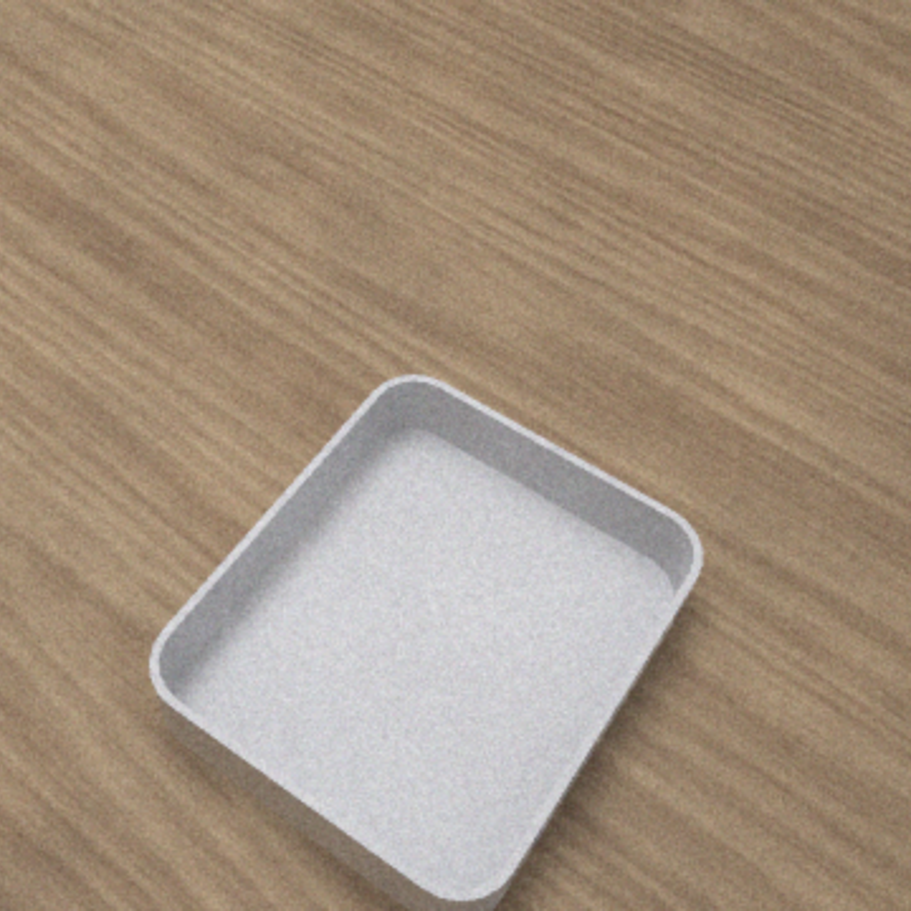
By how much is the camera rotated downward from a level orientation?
56 degrees.

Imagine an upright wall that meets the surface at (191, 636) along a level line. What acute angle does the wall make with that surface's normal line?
89 degrees.

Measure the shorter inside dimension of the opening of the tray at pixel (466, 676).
0.101 meters.

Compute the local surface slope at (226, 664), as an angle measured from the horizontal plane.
0 degrees.

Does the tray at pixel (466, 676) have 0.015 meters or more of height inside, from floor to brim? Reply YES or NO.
YES.

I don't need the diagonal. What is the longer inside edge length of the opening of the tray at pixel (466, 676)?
0.120 meters.

